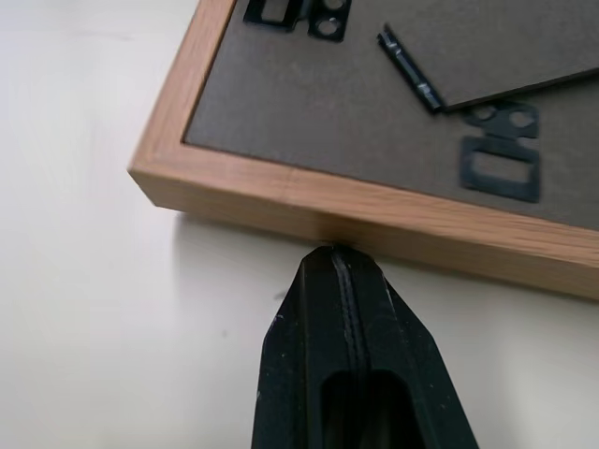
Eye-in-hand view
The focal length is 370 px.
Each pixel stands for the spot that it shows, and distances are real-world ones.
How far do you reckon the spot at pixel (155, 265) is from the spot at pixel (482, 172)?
3.5 inches or so.
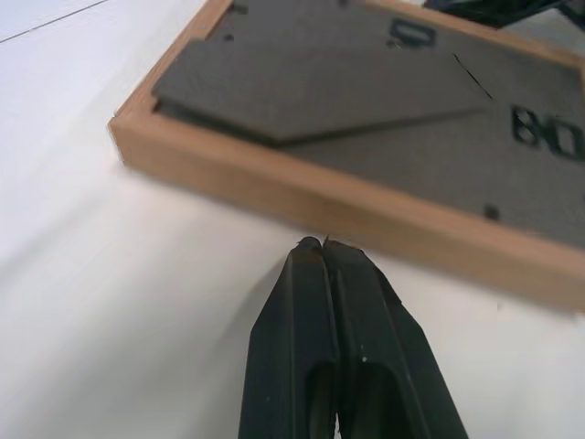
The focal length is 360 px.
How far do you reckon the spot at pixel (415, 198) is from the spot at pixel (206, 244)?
2.5 inches or so.
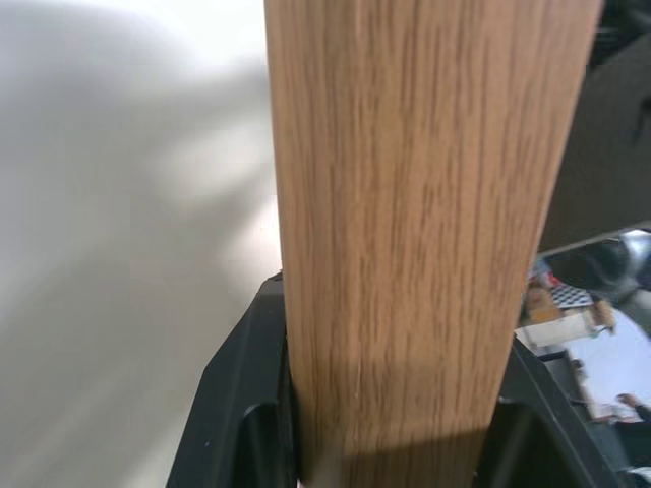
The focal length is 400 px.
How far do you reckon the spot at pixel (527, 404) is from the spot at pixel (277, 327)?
1.6 inches or so.
